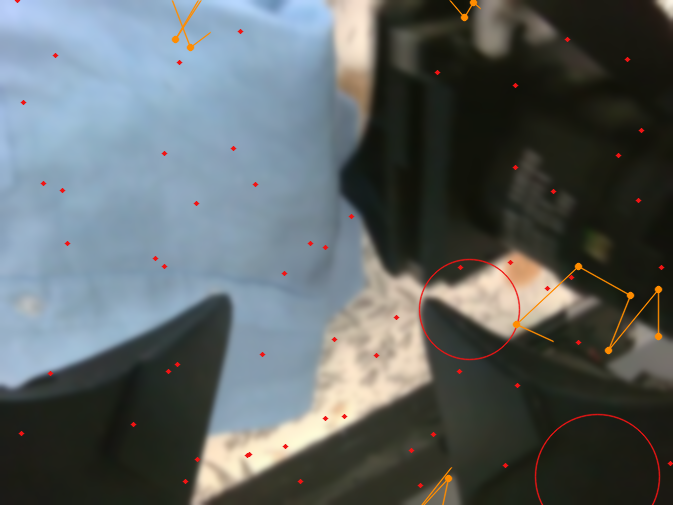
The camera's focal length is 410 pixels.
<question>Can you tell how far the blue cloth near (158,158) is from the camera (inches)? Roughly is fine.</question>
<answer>The blue cloth near (158,158) appears at a camera distance of 7 inches.</answer>
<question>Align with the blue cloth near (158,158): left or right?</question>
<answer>To bring the tool in line with the blue cloth near (158,158), nudge it left.</answer>
